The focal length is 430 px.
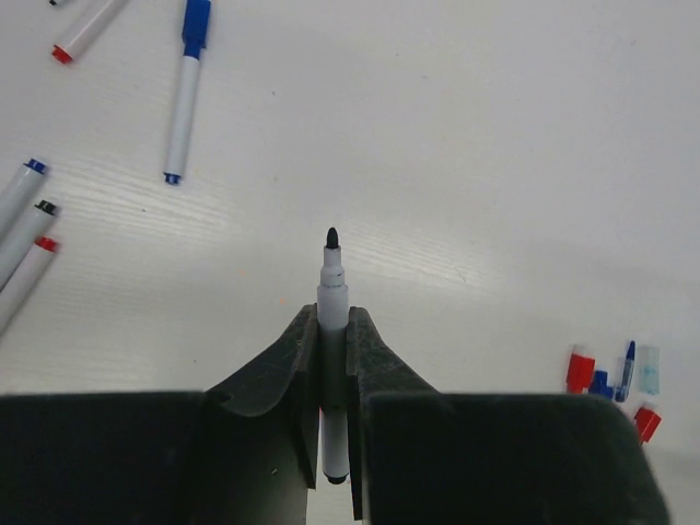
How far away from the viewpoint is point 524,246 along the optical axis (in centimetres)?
31.3

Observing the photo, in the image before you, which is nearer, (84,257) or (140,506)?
(140,506)

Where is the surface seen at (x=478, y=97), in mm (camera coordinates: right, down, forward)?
(88, -119, 297)

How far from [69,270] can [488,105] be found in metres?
0.283

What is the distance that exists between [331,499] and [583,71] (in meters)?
0.358

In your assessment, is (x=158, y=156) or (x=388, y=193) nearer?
(x=158, y=156)

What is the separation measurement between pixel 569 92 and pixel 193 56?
26.5cm

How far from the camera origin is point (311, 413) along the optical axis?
3.65 inches

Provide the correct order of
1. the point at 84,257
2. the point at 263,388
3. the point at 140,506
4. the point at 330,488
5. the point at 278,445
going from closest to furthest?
the point at 140,506, the point at 278,445, the point at 263,388, the point at 84,257, the point at 330,488

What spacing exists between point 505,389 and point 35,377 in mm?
297

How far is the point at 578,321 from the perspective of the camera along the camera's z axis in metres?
0.330

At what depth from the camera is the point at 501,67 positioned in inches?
11.85

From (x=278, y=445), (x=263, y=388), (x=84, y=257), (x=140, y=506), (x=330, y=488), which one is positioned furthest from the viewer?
(x=330, y=488)

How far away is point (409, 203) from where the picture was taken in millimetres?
286

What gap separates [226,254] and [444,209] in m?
0.146

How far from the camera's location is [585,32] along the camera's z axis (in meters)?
0.320

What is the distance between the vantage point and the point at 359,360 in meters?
0.094

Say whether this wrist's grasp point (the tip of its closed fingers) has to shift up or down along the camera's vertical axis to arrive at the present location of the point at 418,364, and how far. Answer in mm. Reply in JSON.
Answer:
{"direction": "down", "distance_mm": 49}

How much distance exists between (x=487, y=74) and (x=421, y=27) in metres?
0.056

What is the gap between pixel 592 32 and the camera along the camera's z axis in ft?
1.056

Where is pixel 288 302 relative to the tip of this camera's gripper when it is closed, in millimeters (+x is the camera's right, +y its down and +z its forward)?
(-34, 5, 116)

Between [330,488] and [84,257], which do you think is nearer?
[84,257]

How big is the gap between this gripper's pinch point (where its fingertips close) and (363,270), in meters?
0.130

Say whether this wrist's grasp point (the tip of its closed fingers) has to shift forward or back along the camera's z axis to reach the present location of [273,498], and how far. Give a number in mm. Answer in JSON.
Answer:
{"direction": "back", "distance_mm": 85}

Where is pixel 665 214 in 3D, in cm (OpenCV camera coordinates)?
(25.9, -4.5, 35.1)

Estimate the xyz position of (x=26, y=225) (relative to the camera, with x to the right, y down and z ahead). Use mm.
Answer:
(-169, -22, 219)

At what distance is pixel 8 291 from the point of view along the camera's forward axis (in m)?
0.217
